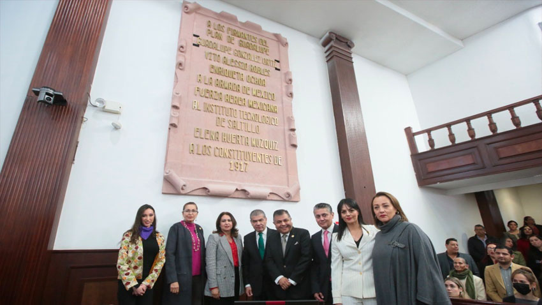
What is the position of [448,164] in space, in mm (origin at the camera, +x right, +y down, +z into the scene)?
(3165, 210, 5242)

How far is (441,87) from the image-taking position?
21.1 feet

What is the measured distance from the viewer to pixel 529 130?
4469 millimetres

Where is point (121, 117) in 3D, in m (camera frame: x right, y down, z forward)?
(-1.73, -0.41, 3.41)

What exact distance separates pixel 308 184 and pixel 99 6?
3.59 metres

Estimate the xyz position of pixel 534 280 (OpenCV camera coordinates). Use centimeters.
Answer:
(226, 110, 253)

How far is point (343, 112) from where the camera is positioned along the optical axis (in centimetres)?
504

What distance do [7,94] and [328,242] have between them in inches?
138

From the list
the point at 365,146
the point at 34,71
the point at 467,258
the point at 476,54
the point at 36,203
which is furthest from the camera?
the point at 476,54

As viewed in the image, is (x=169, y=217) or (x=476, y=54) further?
(x=476, y=54)

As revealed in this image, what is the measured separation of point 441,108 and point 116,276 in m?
6.54

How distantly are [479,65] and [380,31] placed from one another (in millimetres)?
2153

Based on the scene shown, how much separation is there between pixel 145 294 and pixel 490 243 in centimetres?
410

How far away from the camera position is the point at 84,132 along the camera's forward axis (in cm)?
318

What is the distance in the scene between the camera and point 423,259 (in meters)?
1.73

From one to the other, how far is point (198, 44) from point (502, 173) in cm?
528

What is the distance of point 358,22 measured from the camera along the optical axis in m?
5.57

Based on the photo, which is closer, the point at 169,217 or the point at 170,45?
the point at 169,217

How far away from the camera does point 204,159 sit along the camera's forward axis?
12.1 feet

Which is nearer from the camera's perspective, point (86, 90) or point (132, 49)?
point (86, 90)

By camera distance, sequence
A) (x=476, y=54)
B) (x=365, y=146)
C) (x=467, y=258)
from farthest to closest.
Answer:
(x=476, y=54), (x=365, y=146), (x=467, y=258)

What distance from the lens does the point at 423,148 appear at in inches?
245

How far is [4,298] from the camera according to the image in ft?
7.60
